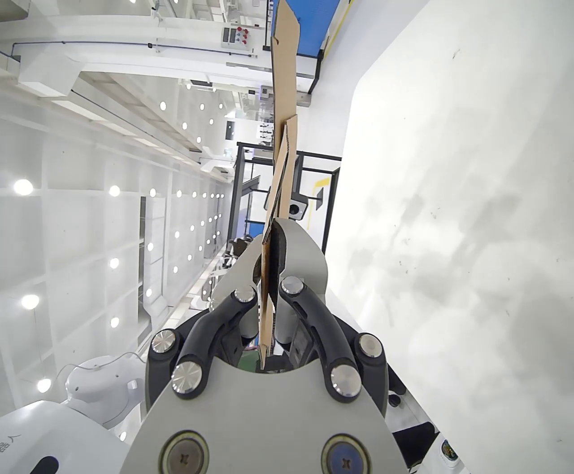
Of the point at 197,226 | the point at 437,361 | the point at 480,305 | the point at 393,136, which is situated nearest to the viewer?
the point at 480,305

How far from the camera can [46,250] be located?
2918 mm

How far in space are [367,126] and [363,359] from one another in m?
0.58

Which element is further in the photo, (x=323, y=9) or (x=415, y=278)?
(x=323, y=9)

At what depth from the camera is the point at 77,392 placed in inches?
14.60

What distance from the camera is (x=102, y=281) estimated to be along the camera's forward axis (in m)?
3.83

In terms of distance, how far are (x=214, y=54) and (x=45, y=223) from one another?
3409mm

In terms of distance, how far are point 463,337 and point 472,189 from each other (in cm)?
16.8

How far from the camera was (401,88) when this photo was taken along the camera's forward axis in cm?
38.9

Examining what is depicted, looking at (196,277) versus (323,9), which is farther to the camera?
(196,277)

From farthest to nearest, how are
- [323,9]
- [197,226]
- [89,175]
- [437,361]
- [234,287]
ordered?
[197,226] → [89,175] → [323,9] → [437,361] → [234,287]

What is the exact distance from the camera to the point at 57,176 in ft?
9.84

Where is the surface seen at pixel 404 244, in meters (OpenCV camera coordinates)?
(0.213, 0.024, 0.349)

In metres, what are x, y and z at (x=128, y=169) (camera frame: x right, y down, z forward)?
(-2.921, -1.206, 4.232)

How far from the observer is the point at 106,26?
97.79 inches

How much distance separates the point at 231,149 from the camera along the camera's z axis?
560.6 centimetres

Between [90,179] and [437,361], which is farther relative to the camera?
[90,179]

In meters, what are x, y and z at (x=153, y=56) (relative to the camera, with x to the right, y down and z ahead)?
(-1.656, -2.371, 2.788)

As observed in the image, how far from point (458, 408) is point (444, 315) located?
99 mm

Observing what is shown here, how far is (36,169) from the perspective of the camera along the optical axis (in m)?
2.73

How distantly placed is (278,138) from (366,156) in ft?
1.57

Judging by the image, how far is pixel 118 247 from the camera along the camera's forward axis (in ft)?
13.55

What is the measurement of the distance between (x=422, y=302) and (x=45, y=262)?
170.99 inches
